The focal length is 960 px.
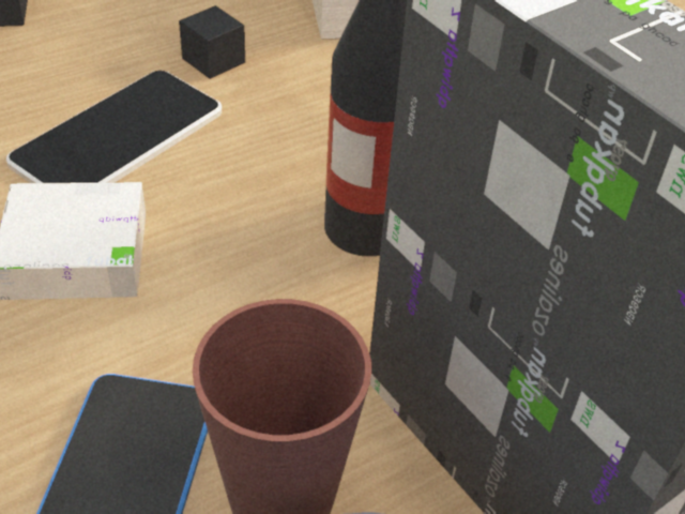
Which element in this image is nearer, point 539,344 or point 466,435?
point 539,344

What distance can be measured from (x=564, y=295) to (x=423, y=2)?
0.131 metres

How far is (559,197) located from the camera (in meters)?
0.367

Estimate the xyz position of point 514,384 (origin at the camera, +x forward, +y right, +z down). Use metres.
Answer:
(0.446, 0.080, 0.060)

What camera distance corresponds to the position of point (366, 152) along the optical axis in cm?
59.3

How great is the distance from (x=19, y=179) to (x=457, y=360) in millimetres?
374

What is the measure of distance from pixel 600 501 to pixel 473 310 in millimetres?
103

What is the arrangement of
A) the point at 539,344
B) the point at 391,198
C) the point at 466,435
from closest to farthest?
the point at 539,344 < the point at 391,198 < the point at 466,435

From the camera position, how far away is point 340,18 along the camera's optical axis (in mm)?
825

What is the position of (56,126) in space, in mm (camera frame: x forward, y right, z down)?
(725, -213, -97)

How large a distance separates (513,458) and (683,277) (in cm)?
17.6

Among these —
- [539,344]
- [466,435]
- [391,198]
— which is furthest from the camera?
[466,435]

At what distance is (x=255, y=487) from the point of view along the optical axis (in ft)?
1.509

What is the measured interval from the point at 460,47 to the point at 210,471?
0.924 ft

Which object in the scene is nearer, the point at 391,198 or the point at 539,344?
the point at 539,344

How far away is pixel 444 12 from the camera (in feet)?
1.247

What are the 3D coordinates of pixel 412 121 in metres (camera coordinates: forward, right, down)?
(0.430, 0.031, -0.060)

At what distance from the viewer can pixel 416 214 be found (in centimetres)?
45.8

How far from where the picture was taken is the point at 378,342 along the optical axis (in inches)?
21.59

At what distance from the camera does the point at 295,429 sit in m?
0.532

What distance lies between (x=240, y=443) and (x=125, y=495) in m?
0.119

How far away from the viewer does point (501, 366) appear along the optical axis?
449mm
